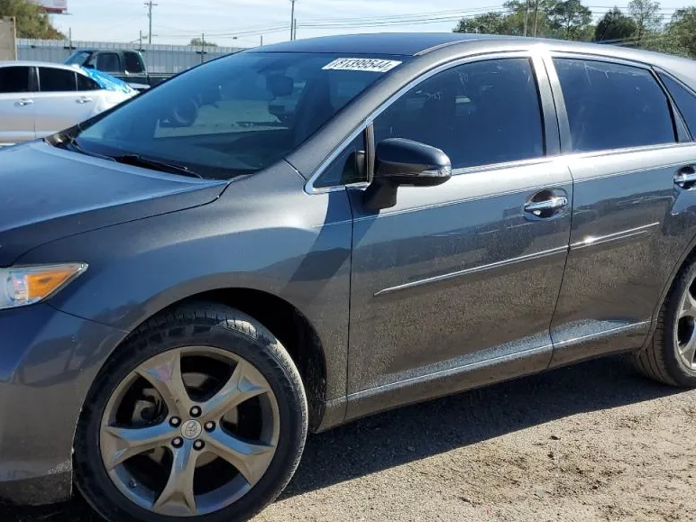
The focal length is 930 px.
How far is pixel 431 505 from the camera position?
3607mm

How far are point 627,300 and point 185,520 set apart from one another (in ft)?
7.92

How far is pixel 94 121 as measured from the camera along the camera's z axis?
14.8 feet

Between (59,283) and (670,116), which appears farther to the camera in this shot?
(670,116)

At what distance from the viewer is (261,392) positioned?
324 centimetres

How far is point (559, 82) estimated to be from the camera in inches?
171

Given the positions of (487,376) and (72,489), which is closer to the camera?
(72,489)

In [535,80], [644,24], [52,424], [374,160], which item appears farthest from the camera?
[644,24]

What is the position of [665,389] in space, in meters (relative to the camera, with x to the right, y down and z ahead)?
(1.71, 0.70, 5.07)

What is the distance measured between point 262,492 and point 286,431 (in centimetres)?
24

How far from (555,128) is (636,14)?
80224 mm

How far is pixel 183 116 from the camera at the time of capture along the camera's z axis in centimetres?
419

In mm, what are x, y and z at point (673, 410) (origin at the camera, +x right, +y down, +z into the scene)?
(1652, 764, 4796)

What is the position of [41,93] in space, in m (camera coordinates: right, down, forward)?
(-4.86, -2.66, 14.70)

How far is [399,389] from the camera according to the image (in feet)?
12.1

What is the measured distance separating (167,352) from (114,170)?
34.3 inches

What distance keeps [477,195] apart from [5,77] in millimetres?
12439

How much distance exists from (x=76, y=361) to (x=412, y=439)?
188 cm

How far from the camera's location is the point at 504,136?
13.3ft

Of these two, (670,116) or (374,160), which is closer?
(374,160)

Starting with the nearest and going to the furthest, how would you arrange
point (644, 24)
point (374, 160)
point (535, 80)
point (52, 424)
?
point (52, 424), point (374, 160), point (535, 80), point (644, 24)

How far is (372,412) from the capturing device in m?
3.68

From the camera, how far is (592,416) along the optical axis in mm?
4676
